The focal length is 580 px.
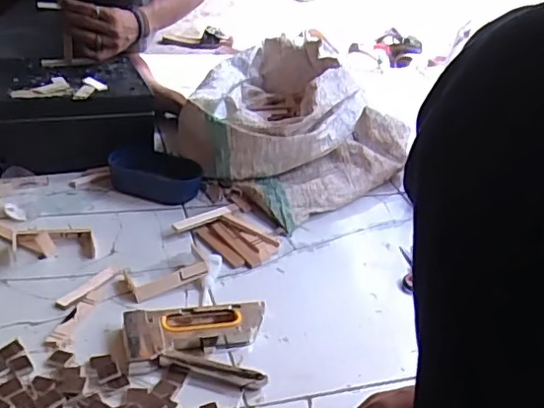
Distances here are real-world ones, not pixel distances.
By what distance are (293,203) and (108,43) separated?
43.0cm

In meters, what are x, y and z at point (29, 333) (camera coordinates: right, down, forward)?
(-0.283, 0.151, 0.676)

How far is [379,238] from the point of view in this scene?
91.5cm

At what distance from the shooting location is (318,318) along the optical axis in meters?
0.76

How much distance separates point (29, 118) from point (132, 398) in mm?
500

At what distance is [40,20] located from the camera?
3.759 feet

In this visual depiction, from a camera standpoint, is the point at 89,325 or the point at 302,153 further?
the point at 302,153

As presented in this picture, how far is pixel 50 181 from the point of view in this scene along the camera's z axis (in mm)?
938

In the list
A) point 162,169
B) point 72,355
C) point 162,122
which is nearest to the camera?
point 72,355

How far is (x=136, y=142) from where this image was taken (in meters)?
0.99

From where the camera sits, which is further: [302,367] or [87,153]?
[87,153]

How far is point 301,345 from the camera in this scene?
0.71m

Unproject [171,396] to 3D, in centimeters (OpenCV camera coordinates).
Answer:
(-10.6, 20.4, 61.4)

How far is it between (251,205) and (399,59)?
1109 mm

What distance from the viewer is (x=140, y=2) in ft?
3.81

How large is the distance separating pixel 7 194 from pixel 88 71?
265 millimetres

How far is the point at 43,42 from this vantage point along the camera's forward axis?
1.19 m

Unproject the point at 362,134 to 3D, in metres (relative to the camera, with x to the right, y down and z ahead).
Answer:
(0.174, -0.134, 1.120)

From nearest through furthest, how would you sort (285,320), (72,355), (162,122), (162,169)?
(72,355) → (285,320) → (162,169) → (162,122)

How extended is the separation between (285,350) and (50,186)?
48.0 cm

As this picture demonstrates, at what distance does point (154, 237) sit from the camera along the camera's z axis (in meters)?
0.85

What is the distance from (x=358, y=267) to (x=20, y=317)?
0.46 metres

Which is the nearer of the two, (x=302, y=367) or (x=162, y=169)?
(x=302, y=367)
